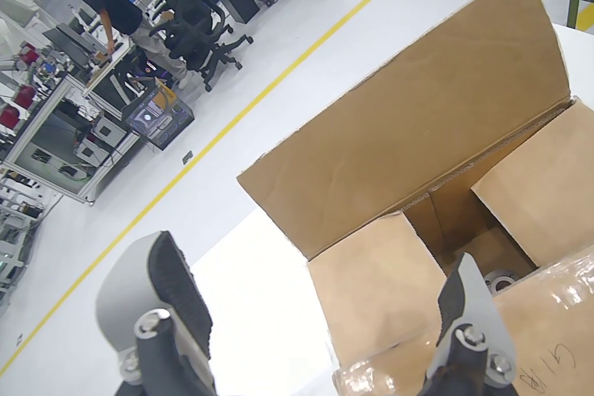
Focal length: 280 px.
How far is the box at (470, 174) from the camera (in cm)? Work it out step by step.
Physical span ≈ 30.2 cm
Opposite edges: (317, 291), (571, 98)
Span in pixels = √((571 - 317)² + (291 - 98)²) = 319 px
Distance = focal length × physical span / span in pixels = 280 × 30.2 / 319 = 26.5 cm
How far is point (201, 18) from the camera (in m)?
2.24
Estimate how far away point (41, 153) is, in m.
2.49
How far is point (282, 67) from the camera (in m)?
2.09
